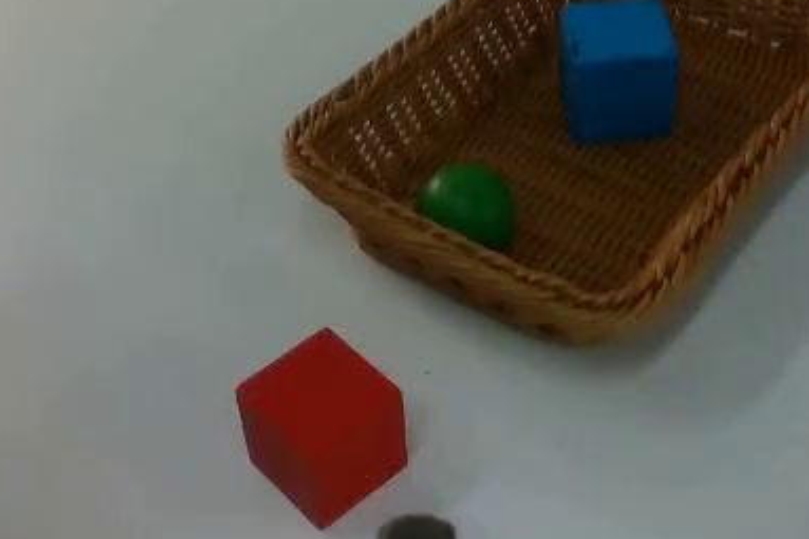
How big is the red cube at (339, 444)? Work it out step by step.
True size ≈ 6.4 cm
Opposite edges: (276, 362), (374, 489)
Size in the image = √((374 - 276)² + (489 - 362)²) = 160 px
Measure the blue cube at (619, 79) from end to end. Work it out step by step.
True size ≈ 6.7 cm
Opposite edges: (619, 1), (619, 140)
Size in the image = 140 - 1 = 139 px
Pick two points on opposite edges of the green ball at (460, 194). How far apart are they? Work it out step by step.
True size ≈ 3.9 cm
Opposite edges: (432, 180), (511, 220)
Size in the image = √((511 - 432)² + (220 - 180)²) = 89 px
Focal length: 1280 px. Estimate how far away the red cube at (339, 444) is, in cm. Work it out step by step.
Depth = focal length × true size / size in the image = 1280 × 6.4 / 160 = 51.2 cm
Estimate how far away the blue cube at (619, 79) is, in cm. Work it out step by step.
Depth = focal length × true size / size in the image = 1280 × 6.7 / 139 = 61.7 cm
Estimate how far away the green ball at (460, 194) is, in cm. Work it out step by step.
Depth = focal length × true size / size in the image = 1280 × 3.9 / 89 = 56.1 cm
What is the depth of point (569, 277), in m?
0.578
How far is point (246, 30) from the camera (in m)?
0.752
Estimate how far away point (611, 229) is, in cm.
59.8
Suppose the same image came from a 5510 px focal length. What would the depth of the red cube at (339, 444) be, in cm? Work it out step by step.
Depth = focal length × true size / size in the image = 5510 × 6.4 / 160 = 220.4 cm
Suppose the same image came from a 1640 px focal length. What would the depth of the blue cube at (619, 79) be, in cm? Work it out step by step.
Depth = focal length × true size / size in the image = 1640 × 6.7 / 139 = 79.1 cm
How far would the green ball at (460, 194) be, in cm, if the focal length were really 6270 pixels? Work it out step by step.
Depth = focal length × true size / size in the image = 6270 × 3.9 / 89 = 274.8 cm
